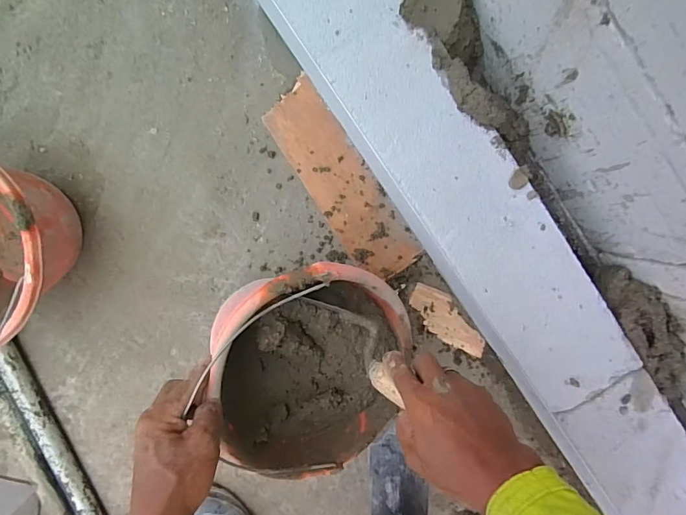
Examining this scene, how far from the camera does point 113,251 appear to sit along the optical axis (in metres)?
0.623

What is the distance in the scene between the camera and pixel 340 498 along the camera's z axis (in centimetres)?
67.8

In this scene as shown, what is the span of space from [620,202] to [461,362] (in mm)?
335

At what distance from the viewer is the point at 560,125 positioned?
14.96 inches

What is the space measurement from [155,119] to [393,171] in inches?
15.10

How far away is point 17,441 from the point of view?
641 mm

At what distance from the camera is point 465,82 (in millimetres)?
367

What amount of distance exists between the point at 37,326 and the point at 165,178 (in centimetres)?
30.0

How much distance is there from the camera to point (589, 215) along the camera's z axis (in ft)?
1.430

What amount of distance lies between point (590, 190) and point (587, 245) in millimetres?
100

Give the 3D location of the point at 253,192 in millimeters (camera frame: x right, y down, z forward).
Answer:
(-127, -93, 602)

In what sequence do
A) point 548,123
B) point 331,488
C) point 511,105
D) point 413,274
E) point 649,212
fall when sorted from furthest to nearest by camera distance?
1. point 331,488
2. point 413,274
3. point 511,105
4. point 548,123
5. point 649,212

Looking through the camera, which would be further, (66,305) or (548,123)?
(66,305)

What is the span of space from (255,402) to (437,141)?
1.141 feet

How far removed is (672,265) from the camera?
0.367m

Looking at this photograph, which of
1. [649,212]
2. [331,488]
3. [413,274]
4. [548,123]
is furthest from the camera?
[331,488]

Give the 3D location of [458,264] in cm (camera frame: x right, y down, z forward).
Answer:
(10.9, 0.6, 40.1)

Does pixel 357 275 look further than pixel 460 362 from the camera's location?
No

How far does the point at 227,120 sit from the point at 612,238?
1.606ft

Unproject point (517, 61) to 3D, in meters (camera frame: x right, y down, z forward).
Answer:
(0.158, -0.178, 0.384)

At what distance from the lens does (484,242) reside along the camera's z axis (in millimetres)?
398

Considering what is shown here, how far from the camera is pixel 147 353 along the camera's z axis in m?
0.646

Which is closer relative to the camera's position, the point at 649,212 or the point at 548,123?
the point at 649,212
